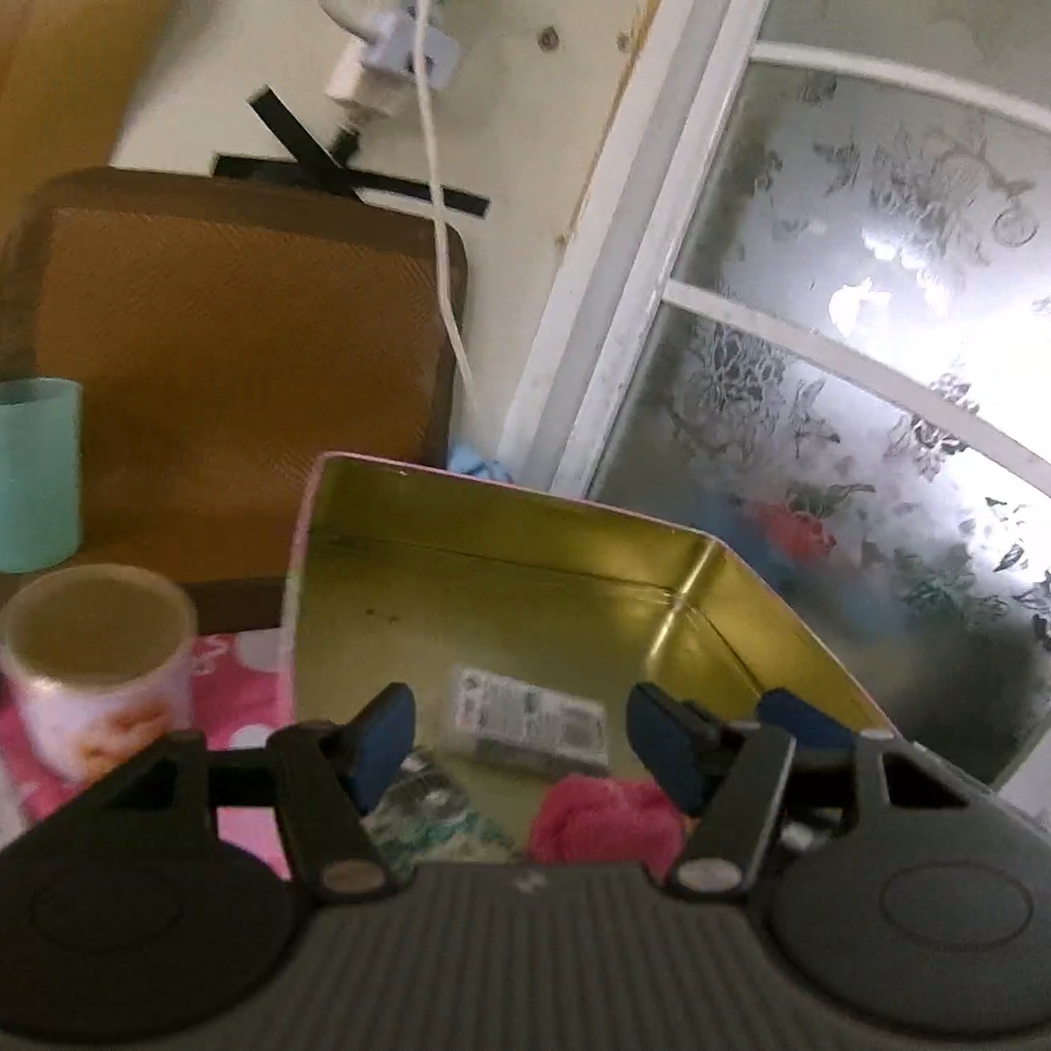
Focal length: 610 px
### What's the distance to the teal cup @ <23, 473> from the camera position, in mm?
255 mm

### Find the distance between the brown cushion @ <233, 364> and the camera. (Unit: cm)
37.4 cm

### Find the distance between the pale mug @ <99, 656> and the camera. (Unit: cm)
18.5 cm

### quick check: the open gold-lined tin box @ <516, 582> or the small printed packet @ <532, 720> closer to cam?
The small printed packet

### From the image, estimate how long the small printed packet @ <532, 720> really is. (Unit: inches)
3.3 in

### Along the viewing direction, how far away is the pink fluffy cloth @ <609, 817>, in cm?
21.1 cm

